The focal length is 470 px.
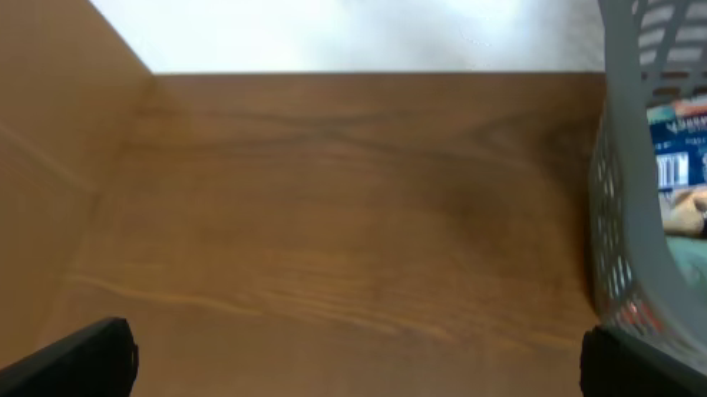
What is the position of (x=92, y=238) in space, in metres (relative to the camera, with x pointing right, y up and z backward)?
(-0.359, -0.055, -0.643)

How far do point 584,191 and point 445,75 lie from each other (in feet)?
0.785

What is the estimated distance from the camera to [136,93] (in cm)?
73.1

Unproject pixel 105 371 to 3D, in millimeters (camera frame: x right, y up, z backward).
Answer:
(-46, -32, -88)

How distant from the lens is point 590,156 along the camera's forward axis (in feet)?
1.769

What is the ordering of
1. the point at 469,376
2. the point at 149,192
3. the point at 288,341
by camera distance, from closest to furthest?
the point at 469,376 < the point at 288,341 < the point at 149,192

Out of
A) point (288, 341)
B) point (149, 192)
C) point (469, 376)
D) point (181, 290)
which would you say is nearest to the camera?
point (469, 376)

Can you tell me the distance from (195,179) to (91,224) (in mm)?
161

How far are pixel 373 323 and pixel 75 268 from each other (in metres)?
0.414

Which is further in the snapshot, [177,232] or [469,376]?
[177,232]

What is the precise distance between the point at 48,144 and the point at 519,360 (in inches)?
24.22

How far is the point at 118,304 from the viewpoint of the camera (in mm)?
588

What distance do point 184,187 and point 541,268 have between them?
18.47 inches

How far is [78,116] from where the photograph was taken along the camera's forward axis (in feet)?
2.070

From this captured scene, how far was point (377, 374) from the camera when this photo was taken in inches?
19.17

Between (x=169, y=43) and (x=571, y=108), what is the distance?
0.572m

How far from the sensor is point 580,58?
57.3 cm

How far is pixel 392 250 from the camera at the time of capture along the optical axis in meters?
0.542

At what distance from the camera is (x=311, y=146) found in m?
0.631

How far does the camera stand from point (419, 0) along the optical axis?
21.03 inches

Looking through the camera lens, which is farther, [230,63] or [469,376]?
[230,63]

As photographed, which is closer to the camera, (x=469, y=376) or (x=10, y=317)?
(x=469, y=376)

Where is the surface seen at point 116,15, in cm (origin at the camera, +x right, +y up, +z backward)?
(-33.6, 26.1, -65.1)
